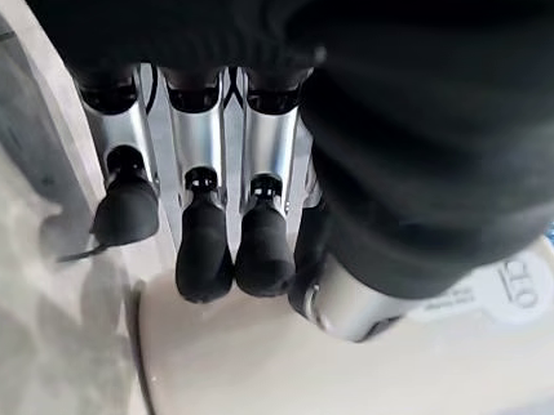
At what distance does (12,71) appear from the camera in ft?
0.320

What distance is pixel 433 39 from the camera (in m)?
0.049

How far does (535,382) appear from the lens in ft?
0.442

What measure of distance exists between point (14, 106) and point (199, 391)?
0.097m

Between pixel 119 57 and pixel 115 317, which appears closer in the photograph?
pixel 119 57

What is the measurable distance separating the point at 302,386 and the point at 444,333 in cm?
4.9

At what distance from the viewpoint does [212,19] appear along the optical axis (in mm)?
68

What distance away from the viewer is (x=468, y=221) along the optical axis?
64mm

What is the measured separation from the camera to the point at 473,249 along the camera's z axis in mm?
68

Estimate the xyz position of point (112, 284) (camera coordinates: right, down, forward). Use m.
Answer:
(-0.054, 0.025, 0.127)

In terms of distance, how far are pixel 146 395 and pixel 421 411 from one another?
0.092 meters

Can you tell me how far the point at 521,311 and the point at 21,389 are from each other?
0.141 m

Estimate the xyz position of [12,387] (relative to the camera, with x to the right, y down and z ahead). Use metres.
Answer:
(-0.043, 0.029, 0.059)

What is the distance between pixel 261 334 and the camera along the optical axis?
0.130 m

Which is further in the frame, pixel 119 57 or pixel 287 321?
pixel 287 321

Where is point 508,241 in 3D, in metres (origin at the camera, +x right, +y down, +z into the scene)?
(0.036, 0.006, 0.067)

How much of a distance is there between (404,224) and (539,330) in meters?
0.097

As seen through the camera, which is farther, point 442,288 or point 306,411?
point 306,411

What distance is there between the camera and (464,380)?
0.435 feet

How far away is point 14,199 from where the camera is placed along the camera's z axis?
0.079 m

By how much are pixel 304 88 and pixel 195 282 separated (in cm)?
6.6
